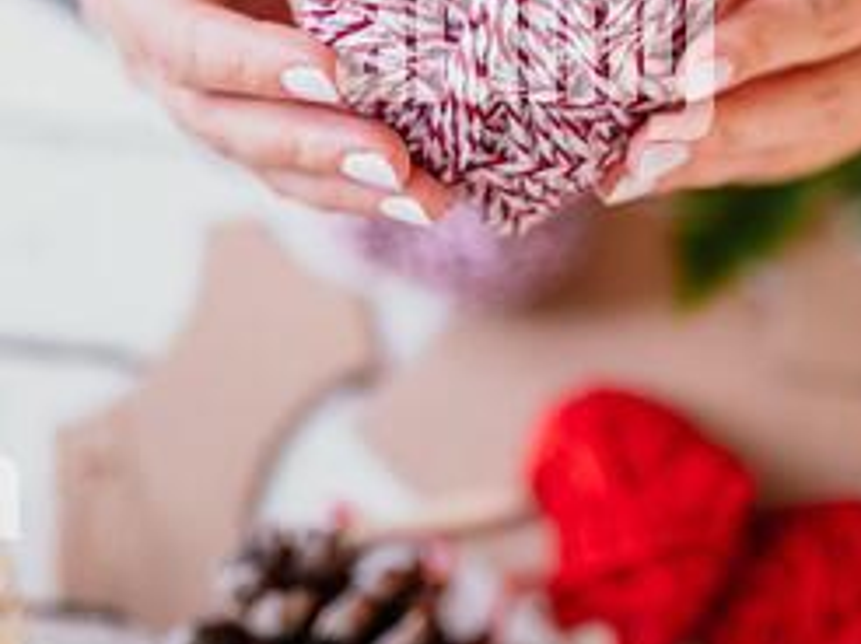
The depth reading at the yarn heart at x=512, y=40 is 40.2 cm.
